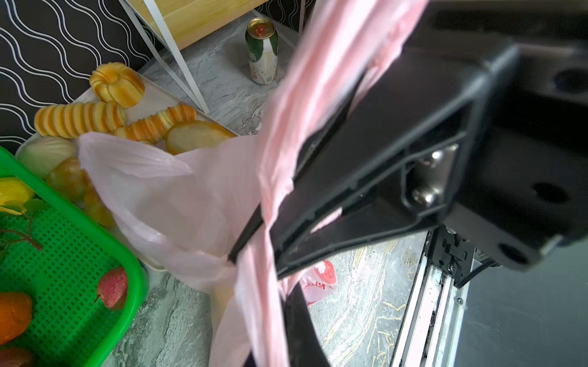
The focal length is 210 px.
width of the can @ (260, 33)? 6.1 cm.
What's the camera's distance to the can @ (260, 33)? 39.2 cm.
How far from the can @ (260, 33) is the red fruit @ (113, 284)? 45.3 cm.
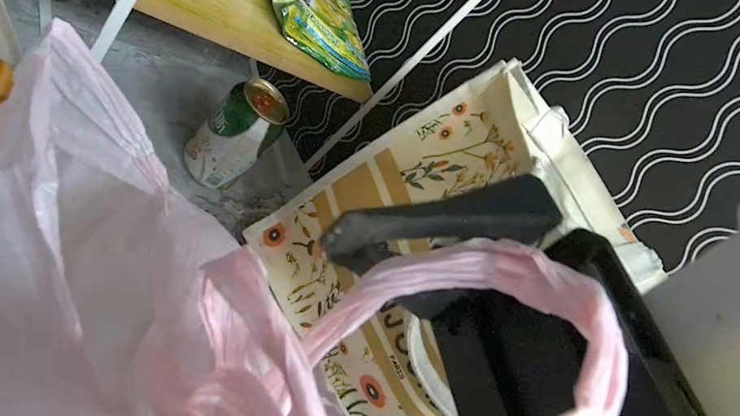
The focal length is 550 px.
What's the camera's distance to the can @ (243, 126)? 53.0 cm.
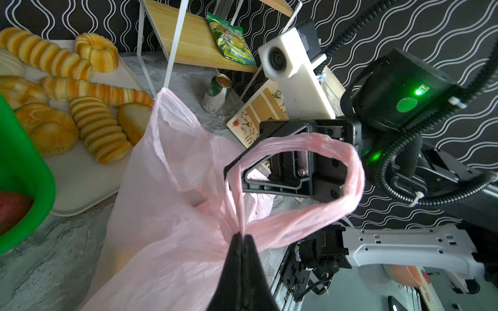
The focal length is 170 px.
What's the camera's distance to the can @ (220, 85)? 50.5 cm.
